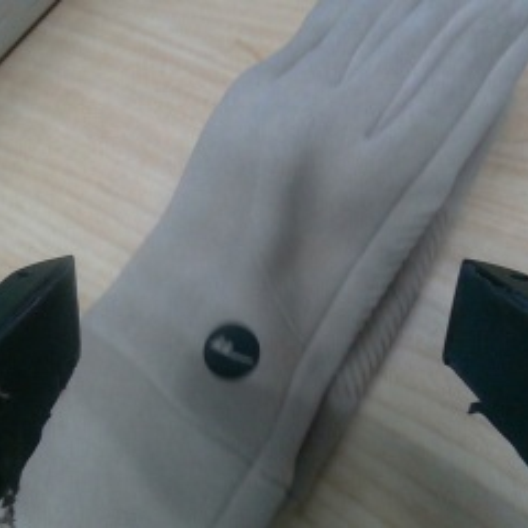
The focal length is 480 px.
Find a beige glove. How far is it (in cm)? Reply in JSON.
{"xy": [350, 124], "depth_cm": 15.7}
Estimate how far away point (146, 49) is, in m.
0.243
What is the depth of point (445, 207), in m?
0.168
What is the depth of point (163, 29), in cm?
24.7
